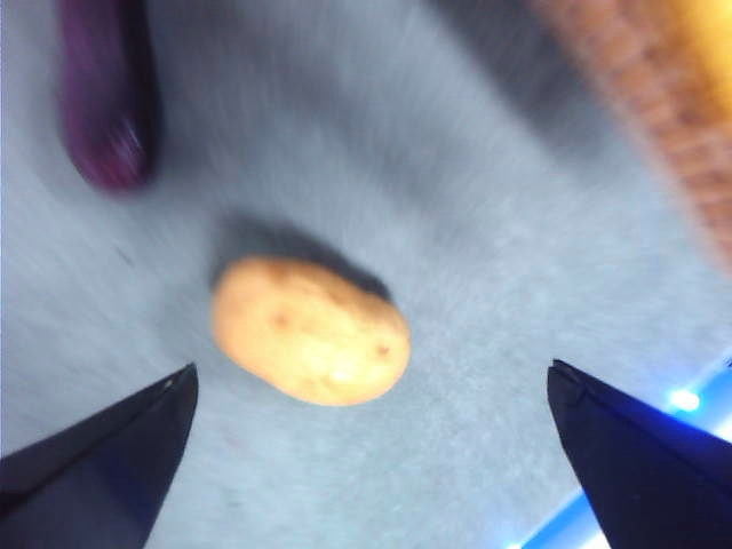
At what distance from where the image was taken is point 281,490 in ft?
0.897

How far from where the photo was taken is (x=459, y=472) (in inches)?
10.89

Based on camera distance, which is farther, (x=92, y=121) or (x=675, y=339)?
(x=675, y=339)

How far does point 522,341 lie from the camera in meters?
0.276

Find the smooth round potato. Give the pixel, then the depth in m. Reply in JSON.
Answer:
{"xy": [310, 332], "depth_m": 0.220}

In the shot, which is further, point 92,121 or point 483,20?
point 483,20

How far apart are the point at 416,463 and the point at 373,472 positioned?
0.077 ft

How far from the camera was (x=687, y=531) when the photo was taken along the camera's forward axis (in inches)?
2.47

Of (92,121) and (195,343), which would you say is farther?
(195,343)

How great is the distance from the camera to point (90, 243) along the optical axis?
0.269 m

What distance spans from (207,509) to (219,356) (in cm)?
18.2

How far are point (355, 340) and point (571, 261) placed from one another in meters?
0.130

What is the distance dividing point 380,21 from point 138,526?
0.856ft

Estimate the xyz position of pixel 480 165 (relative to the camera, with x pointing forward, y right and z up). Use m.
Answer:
(0.273, 0.056, 0.058)

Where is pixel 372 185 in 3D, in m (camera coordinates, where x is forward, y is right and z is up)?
(0.271, -0.001, 0.047)

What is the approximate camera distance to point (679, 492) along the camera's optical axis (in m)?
0.065

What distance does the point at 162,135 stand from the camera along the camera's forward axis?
0.269 m

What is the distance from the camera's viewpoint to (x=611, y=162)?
276 millimetres
